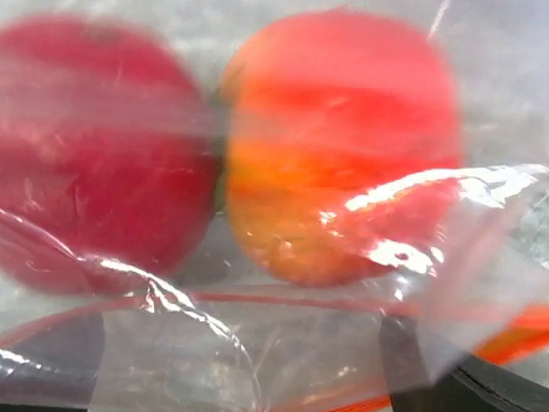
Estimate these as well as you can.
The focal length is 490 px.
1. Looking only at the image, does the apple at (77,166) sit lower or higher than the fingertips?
higher
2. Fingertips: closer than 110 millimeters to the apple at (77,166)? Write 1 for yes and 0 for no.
1
